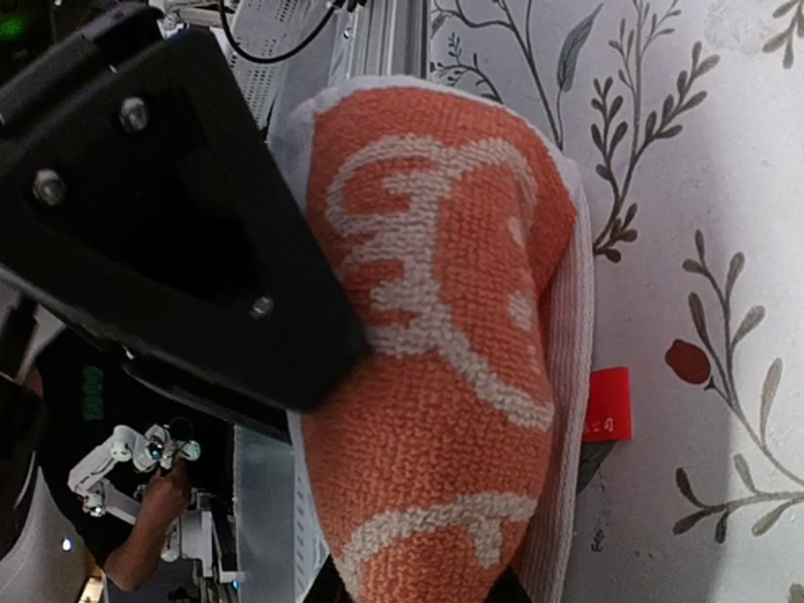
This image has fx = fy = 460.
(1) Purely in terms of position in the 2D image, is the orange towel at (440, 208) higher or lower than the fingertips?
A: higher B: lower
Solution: A: higher
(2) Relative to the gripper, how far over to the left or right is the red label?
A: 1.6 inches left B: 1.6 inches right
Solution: B: 1.6 inches right
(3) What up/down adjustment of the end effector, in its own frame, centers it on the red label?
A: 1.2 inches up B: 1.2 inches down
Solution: A: 1.2 inches up
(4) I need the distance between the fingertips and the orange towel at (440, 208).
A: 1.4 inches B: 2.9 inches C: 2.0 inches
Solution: B: 2.9 inches
